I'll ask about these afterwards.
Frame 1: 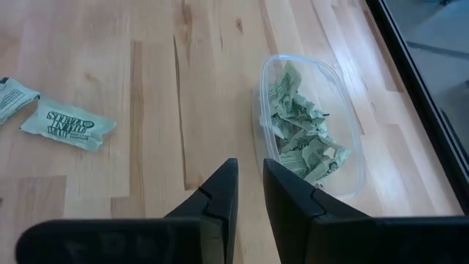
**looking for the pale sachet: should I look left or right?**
left

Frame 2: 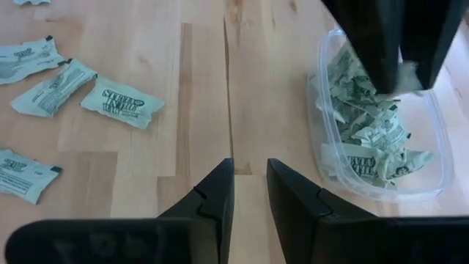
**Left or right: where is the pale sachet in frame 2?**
left

